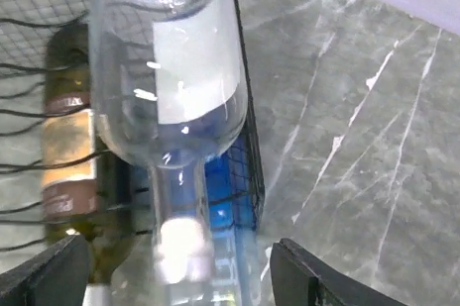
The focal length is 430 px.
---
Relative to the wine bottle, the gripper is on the right.
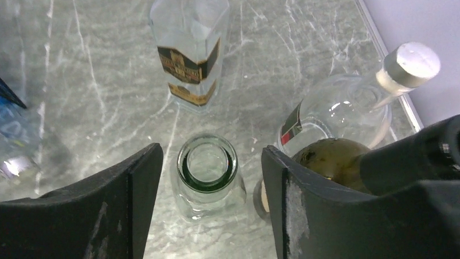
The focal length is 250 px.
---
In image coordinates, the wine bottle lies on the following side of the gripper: right.
